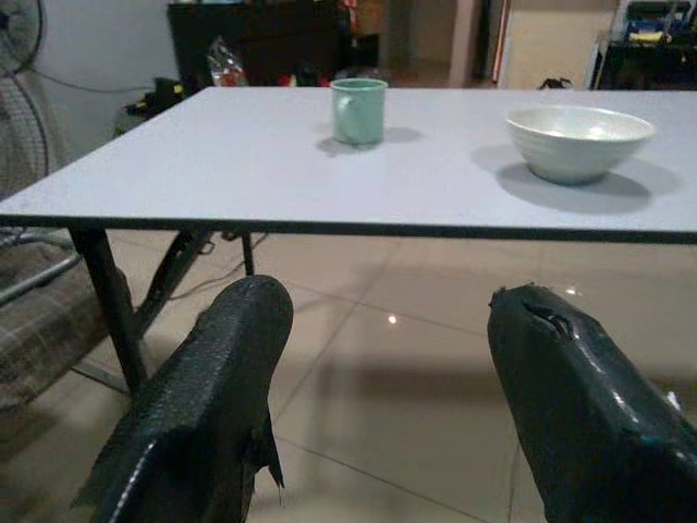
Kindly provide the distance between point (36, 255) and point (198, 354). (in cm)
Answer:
100.1 cm
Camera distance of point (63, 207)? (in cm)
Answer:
46.8 cm
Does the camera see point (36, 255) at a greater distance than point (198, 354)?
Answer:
yes
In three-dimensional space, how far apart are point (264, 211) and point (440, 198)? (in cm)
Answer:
18.2 cm
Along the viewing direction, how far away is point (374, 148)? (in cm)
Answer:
59.4 cm
